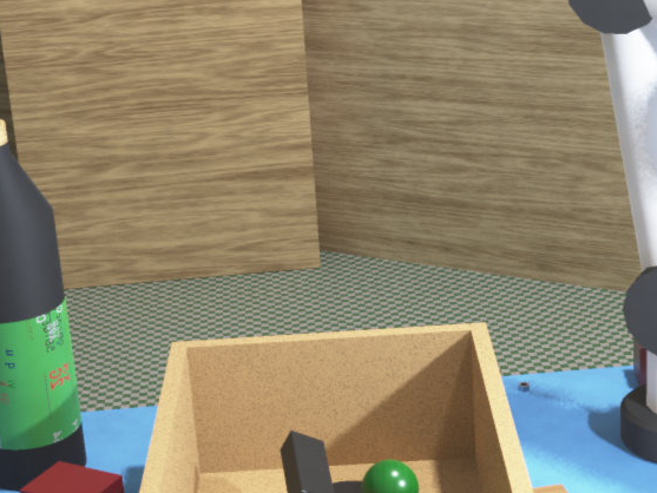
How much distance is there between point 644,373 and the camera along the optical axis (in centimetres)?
136.6

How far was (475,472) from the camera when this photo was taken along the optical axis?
4.077ft

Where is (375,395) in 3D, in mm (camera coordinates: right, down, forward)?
(39, 124, 1246)

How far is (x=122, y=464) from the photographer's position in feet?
4.267

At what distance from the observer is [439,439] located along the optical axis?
4.135 feet

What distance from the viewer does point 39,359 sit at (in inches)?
48.44

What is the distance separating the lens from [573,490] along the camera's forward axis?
47.71 inches

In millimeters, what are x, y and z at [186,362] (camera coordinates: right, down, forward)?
(-116, 95, 1224)

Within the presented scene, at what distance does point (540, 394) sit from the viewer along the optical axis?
137.8cm

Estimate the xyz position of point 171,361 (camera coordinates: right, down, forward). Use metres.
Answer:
(-0.127, 0.093, 1.205)

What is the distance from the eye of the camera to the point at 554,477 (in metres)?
1.233

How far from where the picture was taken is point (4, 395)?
1234mm
